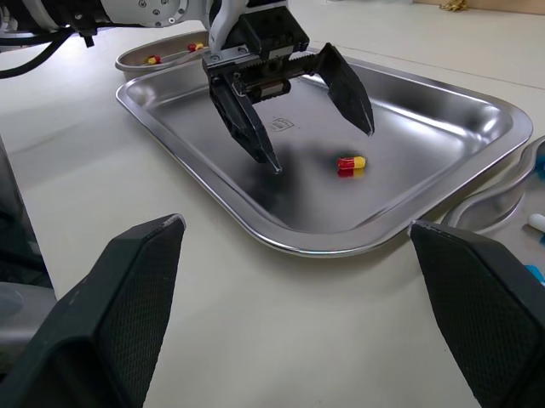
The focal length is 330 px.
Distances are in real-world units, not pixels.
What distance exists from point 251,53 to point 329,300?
0.541 ft

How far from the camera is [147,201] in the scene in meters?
0.239

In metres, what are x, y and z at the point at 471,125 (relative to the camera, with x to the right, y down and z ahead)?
(0.151, -0.061, 0.249)

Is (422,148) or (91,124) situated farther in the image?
(91,124)

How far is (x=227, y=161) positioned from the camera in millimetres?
257

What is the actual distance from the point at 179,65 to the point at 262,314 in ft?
1.037

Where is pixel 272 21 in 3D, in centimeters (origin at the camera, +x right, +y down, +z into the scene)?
(0.0, -12.2, 21.9)

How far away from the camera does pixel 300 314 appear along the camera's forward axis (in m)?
0.156

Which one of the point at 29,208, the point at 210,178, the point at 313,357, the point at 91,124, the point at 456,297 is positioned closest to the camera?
the point at 456,297

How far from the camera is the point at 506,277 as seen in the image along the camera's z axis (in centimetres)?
6.4

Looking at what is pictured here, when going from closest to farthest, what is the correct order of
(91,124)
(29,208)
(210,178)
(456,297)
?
(456,297), (210,178), (29,208), (91,124)

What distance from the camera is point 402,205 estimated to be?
0.539 feet

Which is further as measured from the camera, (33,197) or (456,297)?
(33,197)

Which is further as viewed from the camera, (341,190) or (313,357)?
(341,190)

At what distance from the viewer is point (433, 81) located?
0.890 ft

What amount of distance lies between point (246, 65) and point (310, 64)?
54 millimetres

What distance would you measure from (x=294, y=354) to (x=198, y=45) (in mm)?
474

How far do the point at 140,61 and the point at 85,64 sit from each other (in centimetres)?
15.1

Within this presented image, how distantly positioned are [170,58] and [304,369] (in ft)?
1.512

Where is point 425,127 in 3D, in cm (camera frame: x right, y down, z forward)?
(12.5, -6.3, 27.0)

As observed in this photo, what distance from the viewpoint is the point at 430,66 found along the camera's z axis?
38.9 centimetres

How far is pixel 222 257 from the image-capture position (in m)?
0.189

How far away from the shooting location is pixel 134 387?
6.6cm
